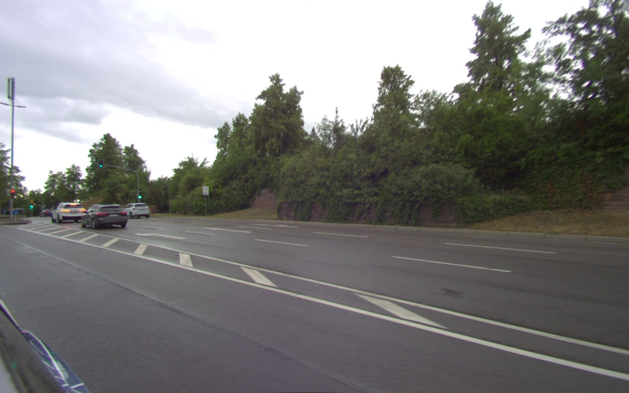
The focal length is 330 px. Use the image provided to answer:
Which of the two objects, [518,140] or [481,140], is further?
[481,140]

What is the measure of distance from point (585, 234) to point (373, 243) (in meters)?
7.34

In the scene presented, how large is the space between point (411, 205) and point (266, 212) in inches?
593

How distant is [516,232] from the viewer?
12.9 meters

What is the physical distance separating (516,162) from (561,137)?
1967 millimetres

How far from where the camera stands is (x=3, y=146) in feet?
171

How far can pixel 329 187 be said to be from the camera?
19831mm

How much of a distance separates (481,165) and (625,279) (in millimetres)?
9915

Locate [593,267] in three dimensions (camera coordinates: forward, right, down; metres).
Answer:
(7.28, 6.32, 1.55)

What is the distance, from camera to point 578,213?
13.1m

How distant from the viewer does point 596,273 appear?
261 inches

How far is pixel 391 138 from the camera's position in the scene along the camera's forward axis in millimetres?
19273

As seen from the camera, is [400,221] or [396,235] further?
[400,221]

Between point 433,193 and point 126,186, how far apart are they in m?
51.2

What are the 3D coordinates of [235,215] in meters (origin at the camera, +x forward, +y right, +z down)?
(30.15, -6.85, 1.75)

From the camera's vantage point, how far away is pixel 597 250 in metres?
9.52

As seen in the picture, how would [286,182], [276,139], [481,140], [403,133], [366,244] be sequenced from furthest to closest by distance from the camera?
[276,139], [286,182], [403,133], [481,140], [366,244]

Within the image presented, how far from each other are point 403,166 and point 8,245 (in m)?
17.3

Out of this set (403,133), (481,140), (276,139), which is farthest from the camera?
(276,139)

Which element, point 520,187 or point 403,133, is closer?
point 520,187

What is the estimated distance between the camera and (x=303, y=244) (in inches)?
475

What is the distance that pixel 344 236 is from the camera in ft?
46.2

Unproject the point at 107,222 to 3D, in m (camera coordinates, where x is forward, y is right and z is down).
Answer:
(19.41, -12.00, 1.56)
